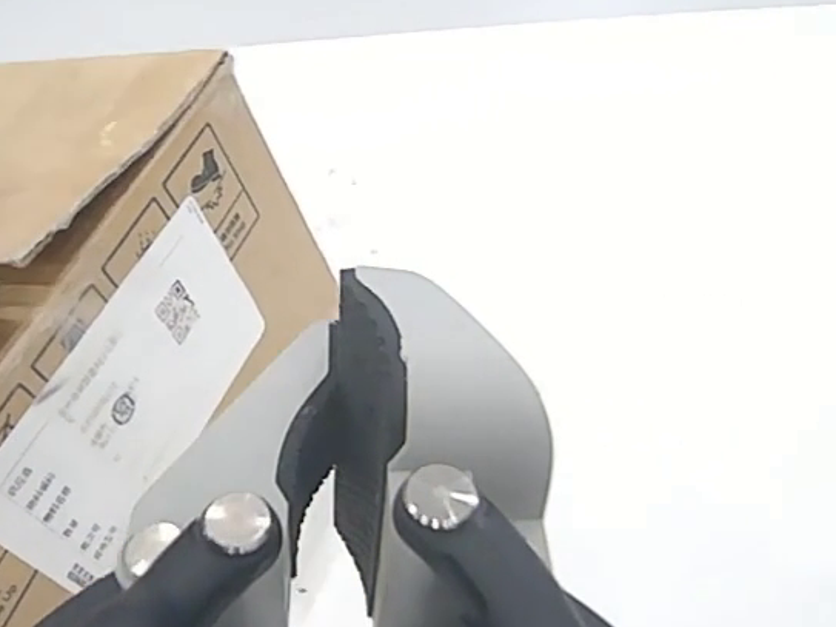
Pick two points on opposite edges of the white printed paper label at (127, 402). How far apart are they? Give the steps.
Real span ≈ 12.5 cm
Endpoints: (17, 557), (228, 261)
Span in the image = √((228 − 17)² + (557 − 261)²) = 364 px
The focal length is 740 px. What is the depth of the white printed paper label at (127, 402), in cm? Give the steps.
Depth = focal length × real span ÷ span in the image = 740 × 12.5 ÷ 364 = 25.4 cm
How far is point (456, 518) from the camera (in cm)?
8.3
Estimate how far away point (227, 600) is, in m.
0.079
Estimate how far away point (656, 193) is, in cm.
37.4
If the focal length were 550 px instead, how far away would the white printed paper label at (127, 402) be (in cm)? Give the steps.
Depth = focal length × real span ÷ span in the image = 550 × 12.5 ÷ 364 = 18.9 cm
